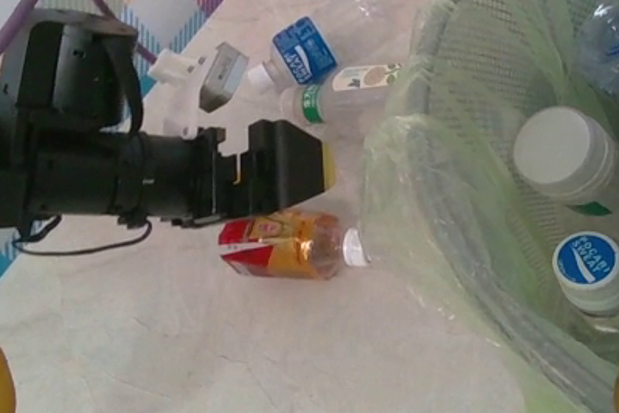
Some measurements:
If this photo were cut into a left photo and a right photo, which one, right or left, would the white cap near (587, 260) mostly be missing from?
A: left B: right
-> A
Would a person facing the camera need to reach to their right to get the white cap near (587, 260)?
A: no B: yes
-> A
